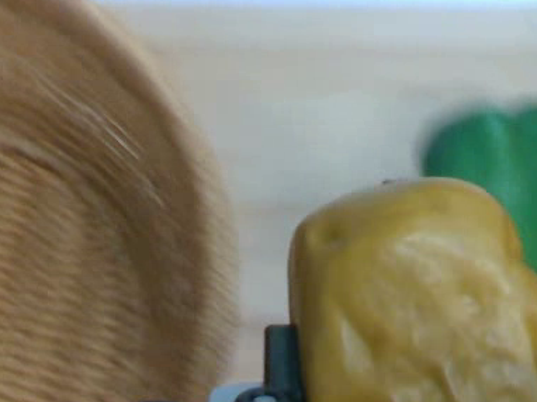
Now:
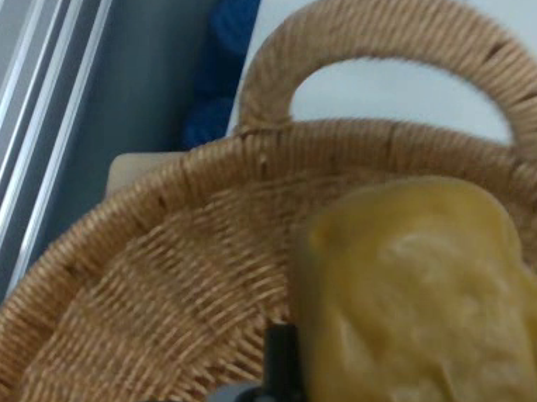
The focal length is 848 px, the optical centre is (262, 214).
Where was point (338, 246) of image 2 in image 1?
moved
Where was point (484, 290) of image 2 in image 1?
moved
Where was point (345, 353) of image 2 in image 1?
moved
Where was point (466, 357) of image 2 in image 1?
moved
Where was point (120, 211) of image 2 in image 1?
out of view
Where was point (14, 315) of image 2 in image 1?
out of view
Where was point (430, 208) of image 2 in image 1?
moved
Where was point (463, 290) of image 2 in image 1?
moved
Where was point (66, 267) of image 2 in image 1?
out of view
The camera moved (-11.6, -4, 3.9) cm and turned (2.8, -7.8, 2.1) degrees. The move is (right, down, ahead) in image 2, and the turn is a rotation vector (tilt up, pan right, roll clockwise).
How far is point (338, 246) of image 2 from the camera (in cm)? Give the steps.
Match in image 1: it moved, so can't triangulate
Depth by eye ≈ 15.4 cm
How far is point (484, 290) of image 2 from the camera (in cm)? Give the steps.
Match in image 1: it moved, so can't triangulate
Depth by eye ≈ 14.6 cm
